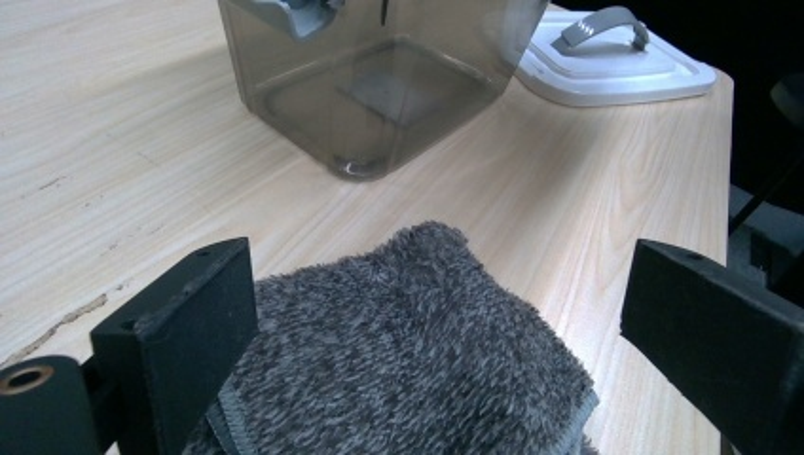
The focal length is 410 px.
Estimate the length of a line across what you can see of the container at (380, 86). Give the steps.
True span ~ 20.1 cm
Opposite edges: (239, 91), (503, 91)
Apparent span = 503 - 239 = 264 px
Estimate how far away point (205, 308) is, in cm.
7.4
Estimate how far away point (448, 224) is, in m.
0.248
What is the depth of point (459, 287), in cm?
16.3
